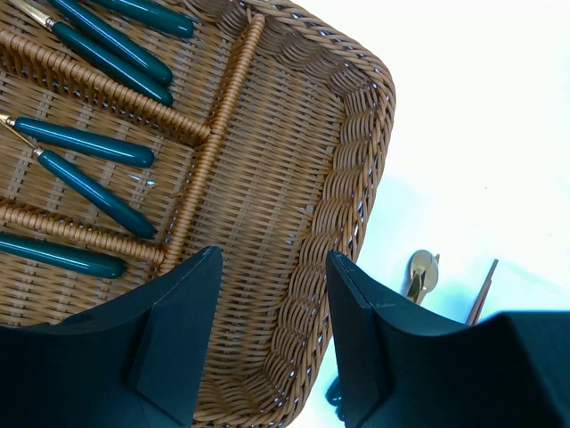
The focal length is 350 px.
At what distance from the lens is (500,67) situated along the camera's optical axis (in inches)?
15.80

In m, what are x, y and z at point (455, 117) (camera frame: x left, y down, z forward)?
(-0.185, -0.109, 0.378)

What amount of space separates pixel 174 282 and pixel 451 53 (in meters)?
0.39

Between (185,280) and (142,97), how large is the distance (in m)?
0.14

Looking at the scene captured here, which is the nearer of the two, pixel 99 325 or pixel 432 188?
pixel 99 325

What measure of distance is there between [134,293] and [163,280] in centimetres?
1.1

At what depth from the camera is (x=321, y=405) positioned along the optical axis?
330mm

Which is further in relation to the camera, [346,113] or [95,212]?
[346,113]

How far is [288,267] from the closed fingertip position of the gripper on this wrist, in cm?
15.3

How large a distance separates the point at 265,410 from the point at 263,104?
0.768ft

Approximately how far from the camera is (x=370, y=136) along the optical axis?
27.1 centimetres

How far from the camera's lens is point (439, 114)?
14.53 inches

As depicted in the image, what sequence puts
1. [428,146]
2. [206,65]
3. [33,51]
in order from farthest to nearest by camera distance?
[428,146] > [206,65] > [33,51]

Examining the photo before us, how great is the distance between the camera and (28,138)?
0.22 meters

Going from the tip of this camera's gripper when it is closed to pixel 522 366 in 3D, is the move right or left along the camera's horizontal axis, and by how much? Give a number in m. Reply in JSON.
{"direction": "right", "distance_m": 0.028}

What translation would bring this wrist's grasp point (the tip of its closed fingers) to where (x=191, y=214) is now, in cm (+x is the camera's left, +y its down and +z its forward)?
(5.2, -1.8, 6.7)

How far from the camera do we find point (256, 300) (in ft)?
0.95

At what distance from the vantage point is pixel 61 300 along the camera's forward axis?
0.775 feet

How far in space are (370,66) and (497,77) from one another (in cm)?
23.5

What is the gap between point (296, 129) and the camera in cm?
29.9

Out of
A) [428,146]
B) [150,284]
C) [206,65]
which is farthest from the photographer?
[428,146]

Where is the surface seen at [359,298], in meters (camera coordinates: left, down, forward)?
(-0.019, 0.021, 0.091)

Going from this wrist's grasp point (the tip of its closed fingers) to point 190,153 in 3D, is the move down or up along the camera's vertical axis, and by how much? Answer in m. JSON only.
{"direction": "up", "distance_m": 0.065}

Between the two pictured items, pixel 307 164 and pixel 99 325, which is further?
pixel 307 164

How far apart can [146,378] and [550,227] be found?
1.754ft

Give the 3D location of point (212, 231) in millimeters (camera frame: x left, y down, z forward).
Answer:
(57, 11, 275)

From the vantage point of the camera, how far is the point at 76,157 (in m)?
0.24
